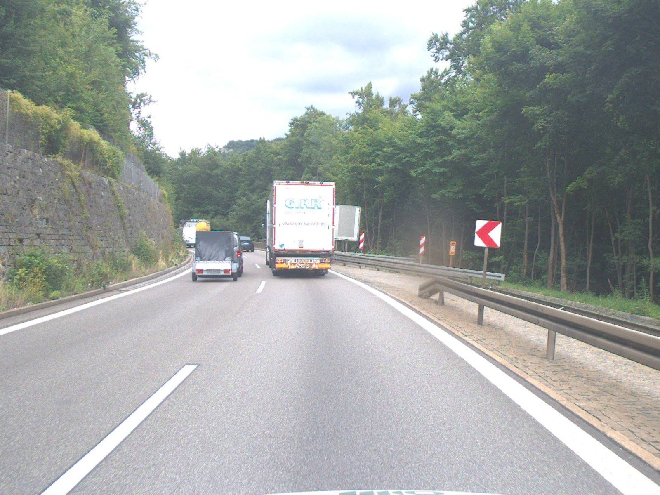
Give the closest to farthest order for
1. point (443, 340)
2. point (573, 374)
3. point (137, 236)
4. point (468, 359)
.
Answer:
1. point (573, 374)
2. point (468, 359)
3. point (443, 340)
4. point (137, 236)

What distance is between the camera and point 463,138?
40.7m

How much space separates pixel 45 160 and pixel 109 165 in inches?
324

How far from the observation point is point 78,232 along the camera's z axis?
864 inches

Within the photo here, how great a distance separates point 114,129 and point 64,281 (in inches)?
881

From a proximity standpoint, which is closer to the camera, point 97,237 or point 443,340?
point 443,340

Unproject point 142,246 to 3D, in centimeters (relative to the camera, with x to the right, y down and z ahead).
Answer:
(-817, -4, 2940)

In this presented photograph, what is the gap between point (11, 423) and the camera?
573 cm

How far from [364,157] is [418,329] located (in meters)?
44.6

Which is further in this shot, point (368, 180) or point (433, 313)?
point (368, 180)

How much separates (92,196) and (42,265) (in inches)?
343

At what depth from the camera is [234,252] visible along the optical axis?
1087 inches

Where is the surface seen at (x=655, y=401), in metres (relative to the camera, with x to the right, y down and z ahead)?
(3.42, 1.54, 6.89)

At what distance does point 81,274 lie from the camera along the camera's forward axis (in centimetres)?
2072

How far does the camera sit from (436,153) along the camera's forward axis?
166 ft

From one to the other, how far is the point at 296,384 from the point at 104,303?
10803mm

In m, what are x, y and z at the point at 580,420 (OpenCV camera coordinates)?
(2.22, 1.46, 5.83)

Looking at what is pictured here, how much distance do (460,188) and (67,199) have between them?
2913 cm

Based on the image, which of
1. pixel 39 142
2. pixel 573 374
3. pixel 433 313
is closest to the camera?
pixel 573 374

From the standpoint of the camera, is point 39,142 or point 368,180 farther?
point 368,180

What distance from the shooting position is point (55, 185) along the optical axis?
68.3ft

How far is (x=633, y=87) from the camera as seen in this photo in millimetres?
24824

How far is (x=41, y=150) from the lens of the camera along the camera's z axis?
21256 mm
